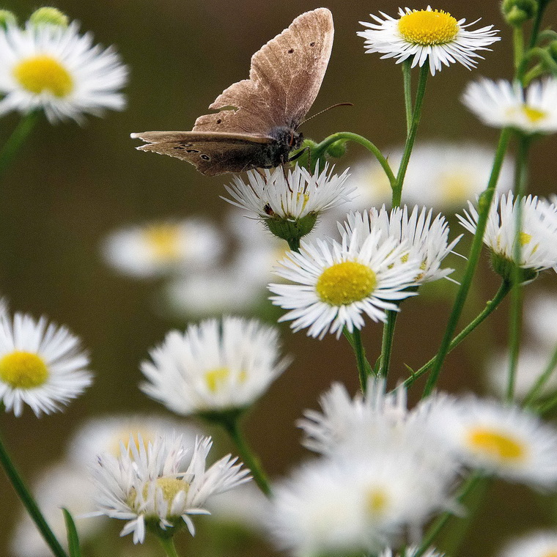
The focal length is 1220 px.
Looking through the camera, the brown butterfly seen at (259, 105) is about 194 mm away.
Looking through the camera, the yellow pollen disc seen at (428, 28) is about 169 mm away.
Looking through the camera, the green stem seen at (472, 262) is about 141 mm away.
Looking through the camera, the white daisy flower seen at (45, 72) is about 145 mm away.
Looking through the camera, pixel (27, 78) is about 143 mm away.
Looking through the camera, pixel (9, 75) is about 142 mm away.
